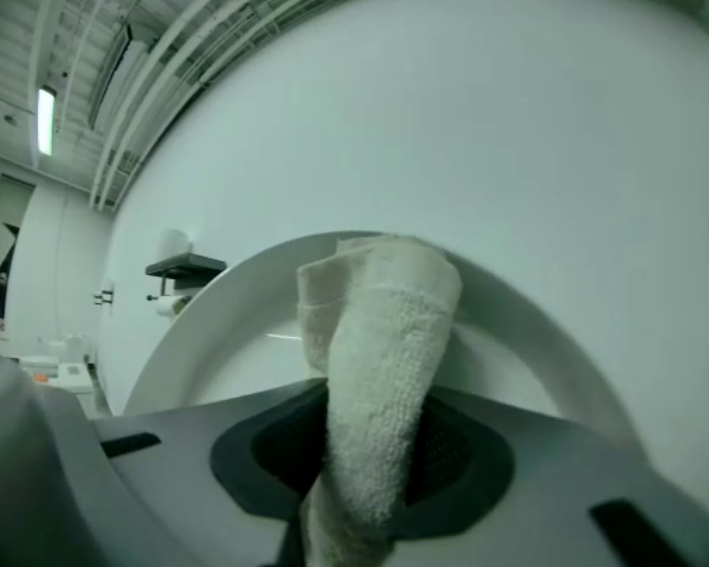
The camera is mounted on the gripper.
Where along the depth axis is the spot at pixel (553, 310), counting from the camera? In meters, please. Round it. Looks like 0.17 m.
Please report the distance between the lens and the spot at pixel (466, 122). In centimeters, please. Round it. About 25 cm.
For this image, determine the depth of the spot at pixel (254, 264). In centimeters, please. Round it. It's roughly 13 cm from the lens.
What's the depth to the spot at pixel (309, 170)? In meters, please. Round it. About 0.36 m.
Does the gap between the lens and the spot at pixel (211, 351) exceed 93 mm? Yes
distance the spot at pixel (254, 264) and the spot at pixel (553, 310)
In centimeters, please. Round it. 28 cm or so.
